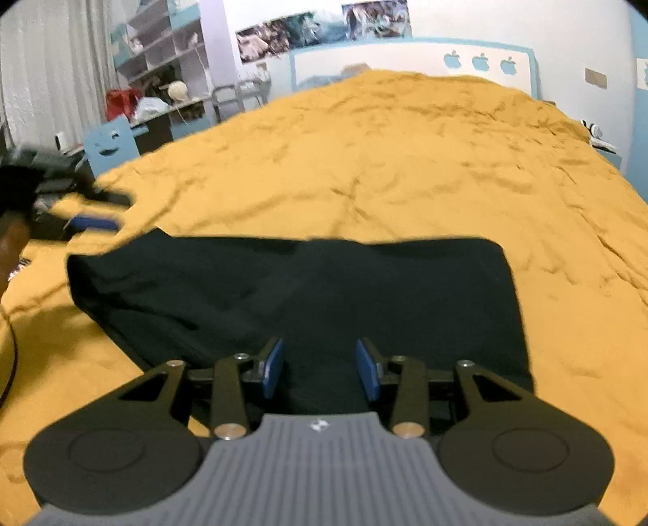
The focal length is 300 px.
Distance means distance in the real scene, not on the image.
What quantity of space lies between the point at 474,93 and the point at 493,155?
2.518 feet

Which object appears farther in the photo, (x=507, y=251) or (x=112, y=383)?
(x=507, y=251)

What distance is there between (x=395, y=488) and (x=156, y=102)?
276.9cm

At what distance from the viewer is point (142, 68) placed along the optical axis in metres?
1.975

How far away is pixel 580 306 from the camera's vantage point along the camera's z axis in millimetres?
180

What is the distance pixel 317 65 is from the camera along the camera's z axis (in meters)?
1.657

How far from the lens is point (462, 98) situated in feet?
3.231

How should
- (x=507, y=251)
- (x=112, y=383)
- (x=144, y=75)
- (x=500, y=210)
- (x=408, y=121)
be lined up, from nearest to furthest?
(x=112, y=383)
(x=507, y=251)
(x=500, y=210)
(x=408, y=121)
(x=144, y=75)

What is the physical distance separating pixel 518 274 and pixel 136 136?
2515 millimetres

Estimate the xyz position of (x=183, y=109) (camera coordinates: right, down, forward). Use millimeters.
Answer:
(-1024, -1205, 1856)

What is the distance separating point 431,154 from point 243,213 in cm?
37.5

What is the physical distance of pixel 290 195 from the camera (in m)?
0.424

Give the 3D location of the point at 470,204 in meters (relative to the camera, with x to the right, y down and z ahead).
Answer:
(0.186, -0.083, 0.340)

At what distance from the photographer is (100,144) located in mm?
1514

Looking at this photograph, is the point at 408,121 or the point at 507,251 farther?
the point at 408,121

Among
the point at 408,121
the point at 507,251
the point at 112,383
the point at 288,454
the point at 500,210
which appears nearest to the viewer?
the point at 288,454

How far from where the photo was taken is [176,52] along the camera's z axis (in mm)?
1776

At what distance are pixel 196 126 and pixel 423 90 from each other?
62.90 inches

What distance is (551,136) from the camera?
0.692 meters

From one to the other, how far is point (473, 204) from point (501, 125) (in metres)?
0.726

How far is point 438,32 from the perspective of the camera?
1.254 meters

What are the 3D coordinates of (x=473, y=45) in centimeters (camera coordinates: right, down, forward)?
(85.4, -127.2, 119.0)

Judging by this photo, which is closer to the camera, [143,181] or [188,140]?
[143,181]
